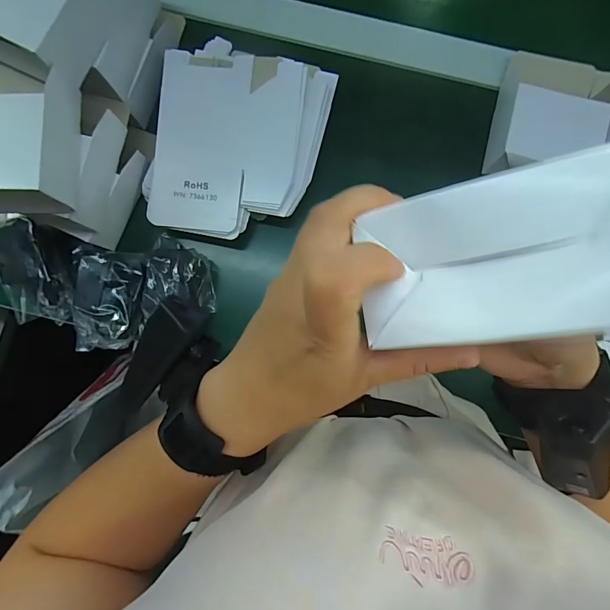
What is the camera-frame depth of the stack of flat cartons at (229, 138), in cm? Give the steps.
Opposite edges: (224, 38), (183, 232)
True size parallel to the image plane ~ 22.2 cm
Apparent size = sqrt((224 - 183)**2 + (232 - 38)**2) = 198 px
Focal length ~ 390 px
Depth = focal length * true size / apparent size = 390 * 22.2 / 198 = 43.7 cm
